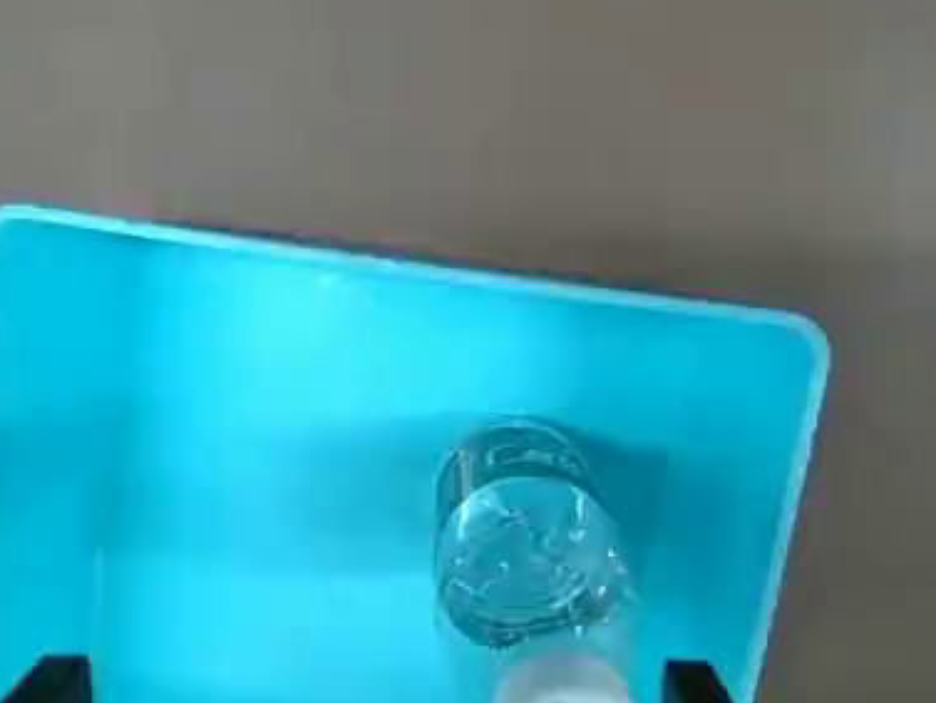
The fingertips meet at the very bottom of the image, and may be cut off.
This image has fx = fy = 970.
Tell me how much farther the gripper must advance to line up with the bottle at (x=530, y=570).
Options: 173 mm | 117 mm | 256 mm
117 mm
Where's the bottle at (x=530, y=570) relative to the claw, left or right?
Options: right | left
right
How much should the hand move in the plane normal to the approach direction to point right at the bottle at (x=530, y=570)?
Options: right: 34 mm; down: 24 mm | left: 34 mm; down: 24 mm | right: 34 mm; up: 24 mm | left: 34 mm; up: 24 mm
right: 34 mm; down: 24 mm
